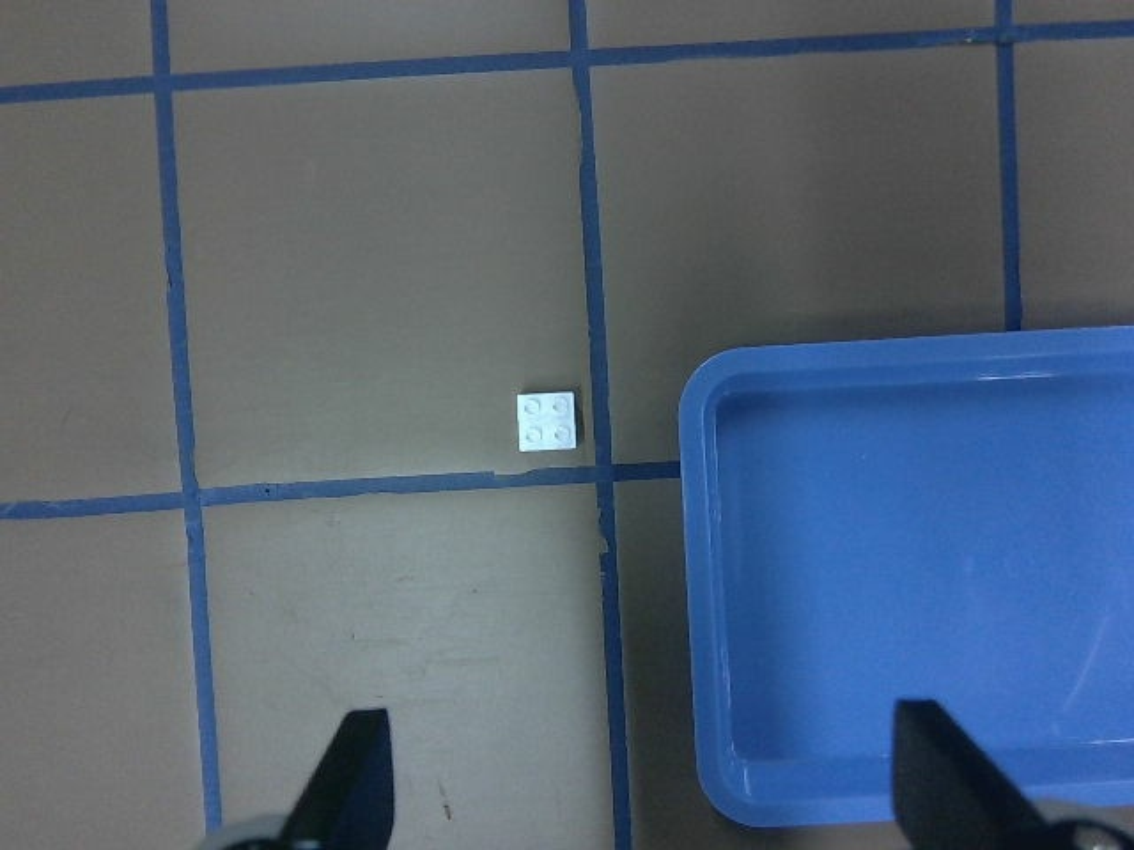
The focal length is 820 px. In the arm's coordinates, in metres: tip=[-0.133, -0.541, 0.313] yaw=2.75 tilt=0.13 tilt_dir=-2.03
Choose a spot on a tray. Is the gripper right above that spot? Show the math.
Tray: pixel (911, 505)
Spot straight below the gripper: (594, 534)
Gap right in the picture ~ 0.185 m
Gap up in the picture ~ 0.014 m
Picture right, in the arm's axes = (cos(yaw), sin(yaw)) = (cos(2.75), sin(2.75)) = (-0.924, 0.382)
Picture up, in the arm's axes = (-sin(yaw), cos(yaw)) = (-0.382, -0.924)
Move = gap right * picture right + gap up * picture up = 0.185 * (-0.924, 0.382) + 0.014 * (-0.382, -0.924) = (-0.176, 0.058) m
New position = tip + move = (-0.133, -0.541) + (-0.176, 0.058) = (-0.309, -0.483) m
Distance to move = sqrt((-0.176)**2 + 0.058**2) = 0.185 m
Lined up (within 0.02 m)? 0.185 >= 0.02, so no
